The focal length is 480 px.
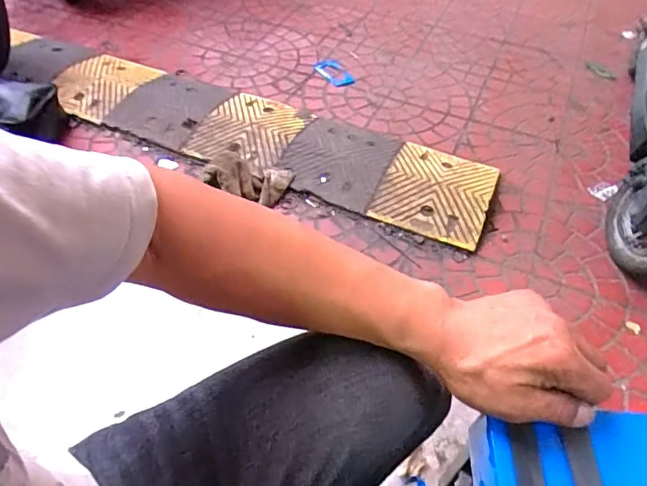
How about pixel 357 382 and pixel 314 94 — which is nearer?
pixel 357 382

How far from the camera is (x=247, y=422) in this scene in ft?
1.26

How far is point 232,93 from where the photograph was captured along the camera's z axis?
55.10 inches

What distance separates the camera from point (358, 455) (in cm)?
37.2

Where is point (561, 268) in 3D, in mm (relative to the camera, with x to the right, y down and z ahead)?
(498, 53, 1015)

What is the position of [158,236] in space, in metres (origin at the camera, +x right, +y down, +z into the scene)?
(-0.113, -0.004, 0.332)

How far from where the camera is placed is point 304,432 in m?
0.37

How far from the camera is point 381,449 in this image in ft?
1.27

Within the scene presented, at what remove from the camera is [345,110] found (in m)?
1.39

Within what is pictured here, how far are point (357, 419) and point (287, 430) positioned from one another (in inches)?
2.18

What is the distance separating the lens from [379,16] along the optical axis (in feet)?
6.13

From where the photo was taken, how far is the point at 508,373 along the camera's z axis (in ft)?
1.13

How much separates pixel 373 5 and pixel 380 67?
0.49 metres

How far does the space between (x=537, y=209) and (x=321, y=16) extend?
110.9 cm

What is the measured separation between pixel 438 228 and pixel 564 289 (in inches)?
11.04

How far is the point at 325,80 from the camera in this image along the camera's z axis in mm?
1513

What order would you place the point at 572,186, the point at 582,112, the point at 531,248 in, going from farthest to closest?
the point at 582,112, the point at 572,186, the point at 531,248

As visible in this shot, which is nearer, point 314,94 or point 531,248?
point 531,248

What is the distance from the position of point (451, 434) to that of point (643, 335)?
0.44 m

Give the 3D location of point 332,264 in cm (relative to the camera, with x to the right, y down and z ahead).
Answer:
(0.7, 1.6, 35.6)

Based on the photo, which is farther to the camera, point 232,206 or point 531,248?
point 531,248

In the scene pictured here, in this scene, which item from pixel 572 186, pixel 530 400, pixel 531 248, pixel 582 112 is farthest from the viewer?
pixel 582 112

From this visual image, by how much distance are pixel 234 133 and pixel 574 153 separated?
0.91 metres
